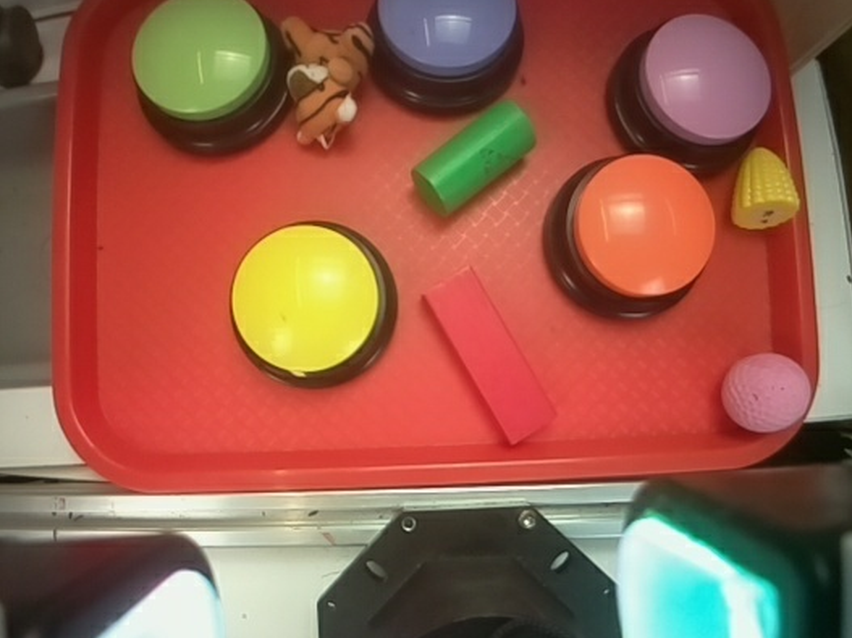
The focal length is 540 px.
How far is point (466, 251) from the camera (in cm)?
29.2
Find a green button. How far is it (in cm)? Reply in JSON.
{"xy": [202, 57], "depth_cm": 26.1}
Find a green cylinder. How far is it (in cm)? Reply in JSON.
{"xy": [472, 157], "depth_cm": 26.6}
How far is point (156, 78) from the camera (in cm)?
26.1
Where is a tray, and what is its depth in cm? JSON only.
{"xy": [113, 417], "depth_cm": 28.6}
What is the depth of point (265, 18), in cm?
27.1
